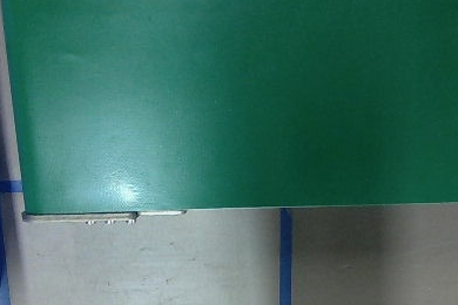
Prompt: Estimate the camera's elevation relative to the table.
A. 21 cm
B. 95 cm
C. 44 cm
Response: C.

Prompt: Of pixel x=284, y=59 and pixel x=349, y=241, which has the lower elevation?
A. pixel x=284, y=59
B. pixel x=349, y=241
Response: B.

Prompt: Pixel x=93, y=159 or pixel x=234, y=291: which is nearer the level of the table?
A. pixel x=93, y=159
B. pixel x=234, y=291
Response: B.

